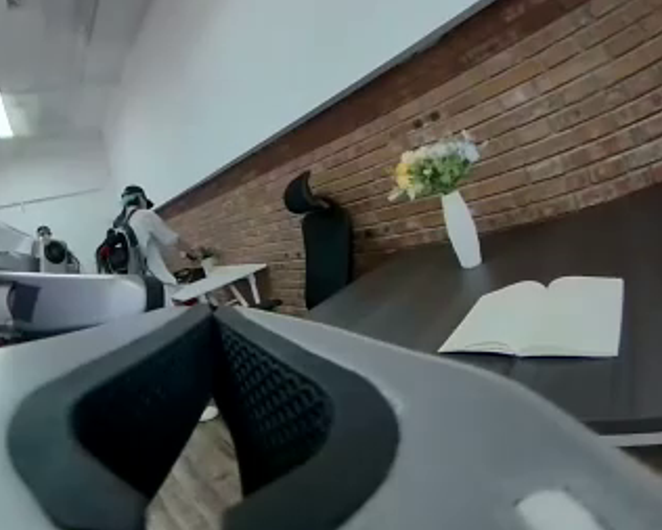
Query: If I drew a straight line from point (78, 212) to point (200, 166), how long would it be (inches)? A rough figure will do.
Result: 113in.
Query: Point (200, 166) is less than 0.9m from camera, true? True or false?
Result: False.
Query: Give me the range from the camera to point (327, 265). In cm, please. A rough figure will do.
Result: 139cm.
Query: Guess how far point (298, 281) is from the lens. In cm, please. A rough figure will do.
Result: 188cm.
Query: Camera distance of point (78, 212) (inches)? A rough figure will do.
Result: 132in.
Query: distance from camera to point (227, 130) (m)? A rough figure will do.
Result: 1.58m.
